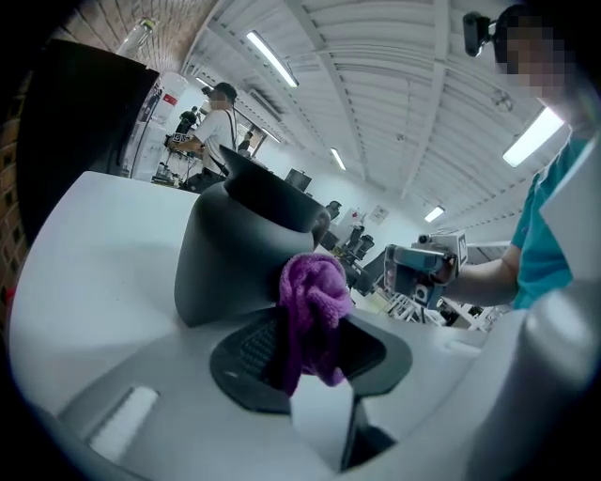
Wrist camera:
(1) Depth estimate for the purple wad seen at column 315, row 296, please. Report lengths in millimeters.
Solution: The camera is 94 mm from the purple wad seen at column 315, row 296.
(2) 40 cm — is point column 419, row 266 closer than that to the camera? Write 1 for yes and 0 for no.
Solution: 1
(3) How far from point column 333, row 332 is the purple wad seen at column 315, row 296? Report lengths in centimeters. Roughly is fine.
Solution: About 3 cm.
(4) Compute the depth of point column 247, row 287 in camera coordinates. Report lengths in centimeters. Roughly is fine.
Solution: Around 10 cm.
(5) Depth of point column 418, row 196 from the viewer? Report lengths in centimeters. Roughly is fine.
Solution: 350 cm from the camera.
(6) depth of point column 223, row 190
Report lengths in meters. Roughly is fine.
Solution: The depth is 0.10 m.
